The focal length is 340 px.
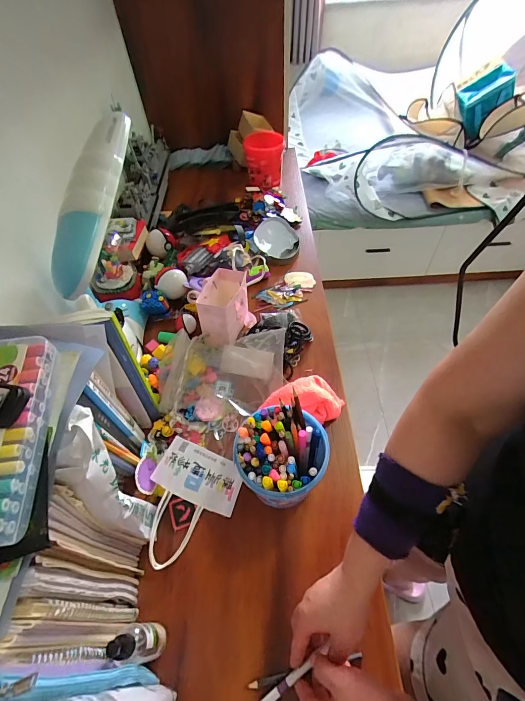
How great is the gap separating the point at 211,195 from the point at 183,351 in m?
0.789

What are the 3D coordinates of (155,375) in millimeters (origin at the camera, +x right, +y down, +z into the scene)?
(-213, 49, 677)

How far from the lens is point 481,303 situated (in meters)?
1.825

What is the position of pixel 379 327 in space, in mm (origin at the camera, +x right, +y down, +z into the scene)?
(672, -132, 1948)

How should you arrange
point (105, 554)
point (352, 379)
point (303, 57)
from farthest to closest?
point (303, 57), point (352, 379), point (105, 554)

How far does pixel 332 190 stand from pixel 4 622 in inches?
68.25

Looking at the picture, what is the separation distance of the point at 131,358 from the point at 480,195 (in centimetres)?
168.7

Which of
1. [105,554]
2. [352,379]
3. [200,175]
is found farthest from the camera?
[352,379]

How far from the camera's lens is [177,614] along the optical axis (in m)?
0.479

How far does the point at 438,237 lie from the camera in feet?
5.276

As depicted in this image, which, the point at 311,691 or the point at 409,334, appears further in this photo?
the point at 409,334

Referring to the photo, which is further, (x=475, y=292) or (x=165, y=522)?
(x=475, y=292)

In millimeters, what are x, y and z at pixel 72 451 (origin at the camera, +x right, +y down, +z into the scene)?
(-182, 97, 324)

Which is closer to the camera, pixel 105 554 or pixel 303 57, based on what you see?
pixel 105 554

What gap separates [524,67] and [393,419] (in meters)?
1.991

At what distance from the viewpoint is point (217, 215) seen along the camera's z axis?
88.3 centimetres

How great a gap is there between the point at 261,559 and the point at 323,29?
2.302 metres

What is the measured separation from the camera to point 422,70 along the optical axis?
1.898 metres

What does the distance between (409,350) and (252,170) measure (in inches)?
44.46

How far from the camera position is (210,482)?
0.529 meters

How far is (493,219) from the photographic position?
1521mm

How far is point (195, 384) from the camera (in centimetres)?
65.9

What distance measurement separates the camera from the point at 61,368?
36.5cm
